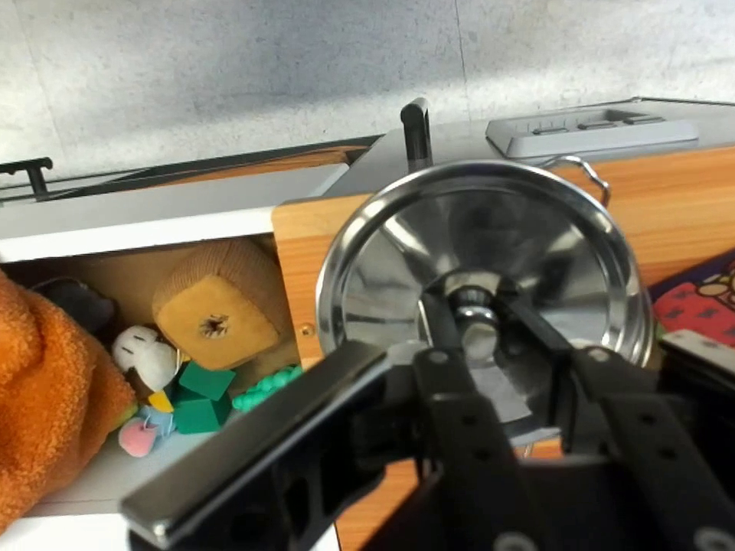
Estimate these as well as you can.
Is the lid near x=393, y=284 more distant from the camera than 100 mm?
Yes.

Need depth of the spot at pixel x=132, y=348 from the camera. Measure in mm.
362 mm.

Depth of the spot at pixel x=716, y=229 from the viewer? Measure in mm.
244 mm.

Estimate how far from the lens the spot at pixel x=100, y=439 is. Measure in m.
0.356 m.

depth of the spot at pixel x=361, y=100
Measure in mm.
844 mm.

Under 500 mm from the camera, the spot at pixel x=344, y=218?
Yes.

